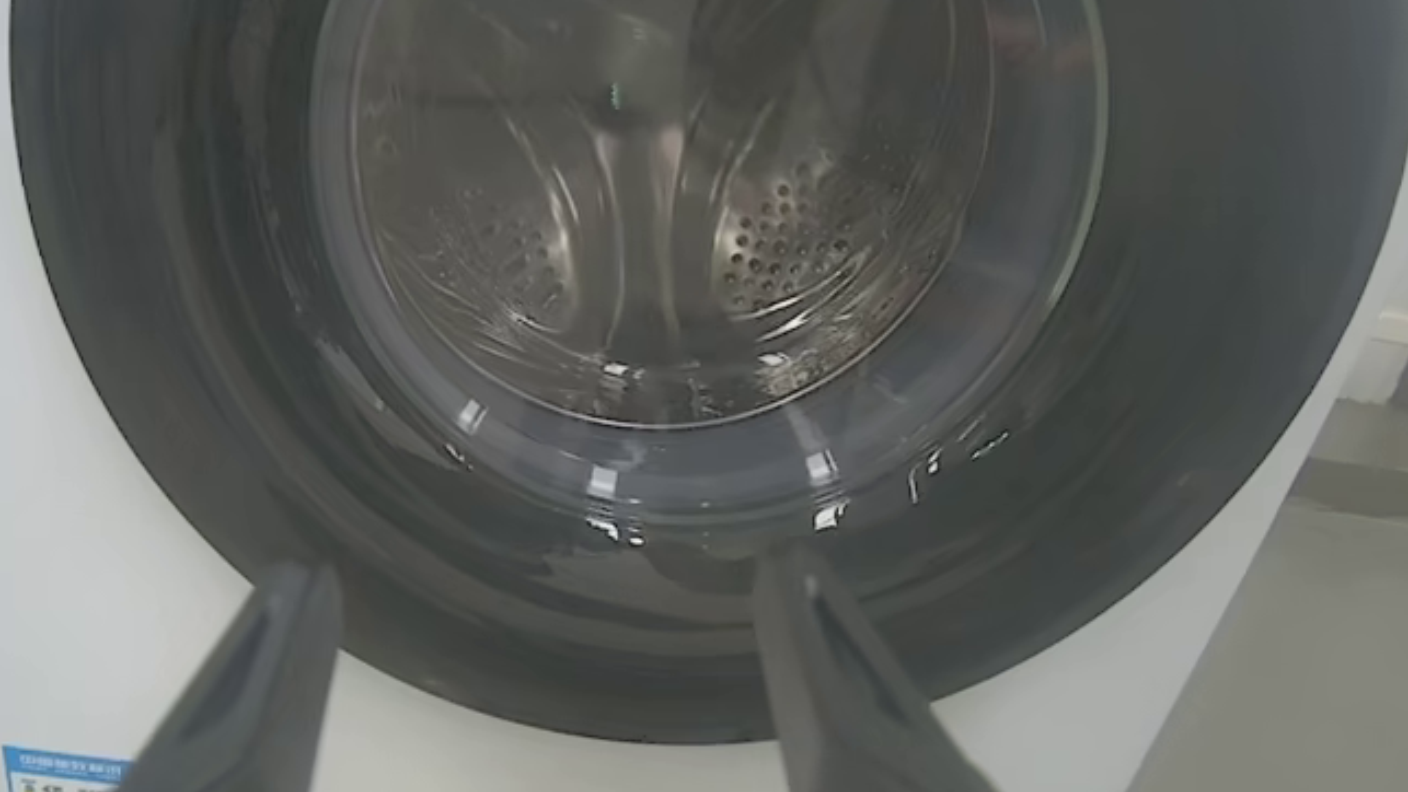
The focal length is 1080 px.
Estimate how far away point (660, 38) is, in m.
0.44
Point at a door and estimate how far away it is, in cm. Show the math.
Position in the image: (163, 281)
Edge pixels: (25, 185), (1395, 185)
Apparent size = 1395 - 25 = 1370 px
True size ≈ 49.2 cm
Distance = focal length · true size / apparent size = 1080 · 49.2 / 1370 = 38.8 cm
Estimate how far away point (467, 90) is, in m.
0.44
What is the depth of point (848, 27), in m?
0.43
